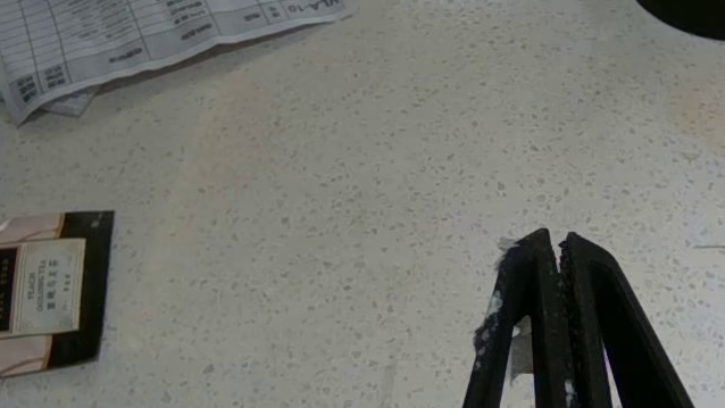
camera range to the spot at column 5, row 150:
0.459 m.
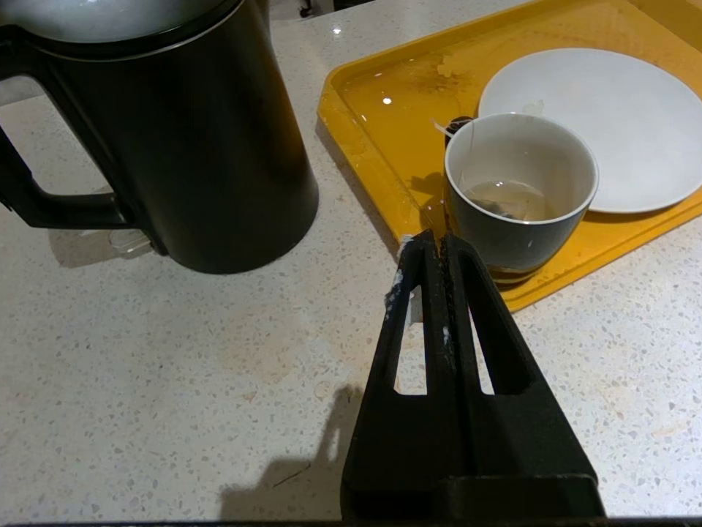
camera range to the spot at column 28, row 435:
0.321 m.
